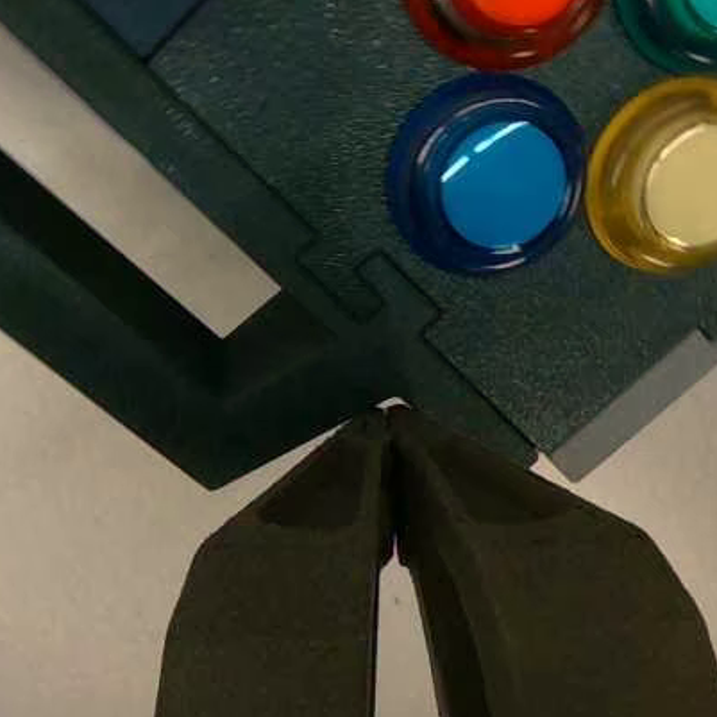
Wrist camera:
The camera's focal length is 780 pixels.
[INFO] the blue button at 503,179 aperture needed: 1.9 cm.
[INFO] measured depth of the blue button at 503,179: 11.4 cm.
